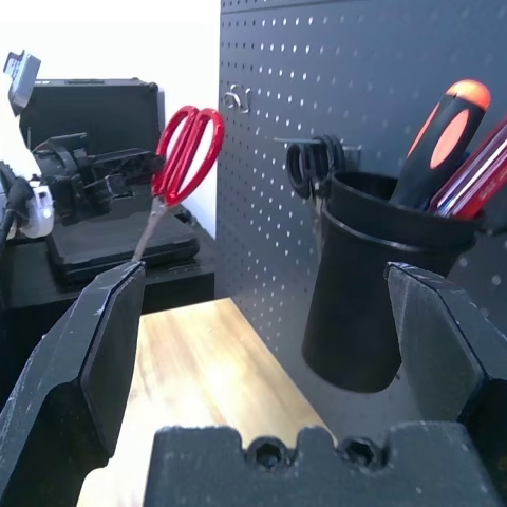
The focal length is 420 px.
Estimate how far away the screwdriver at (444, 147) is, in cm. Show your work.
Real span ≈ 2.5 cm
Opposite edges: (418, 133), (461, 156)
Span in the image = √((461 − 418)² + (156 − 133)²) = 49 px
Distance = focal length × real span / span in the image = 420 × 2.5 / 49 = 21.4 cm
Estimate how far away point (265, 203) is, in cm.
51.9
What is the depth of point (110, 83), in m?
1.298
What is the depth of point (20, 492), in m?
0.063
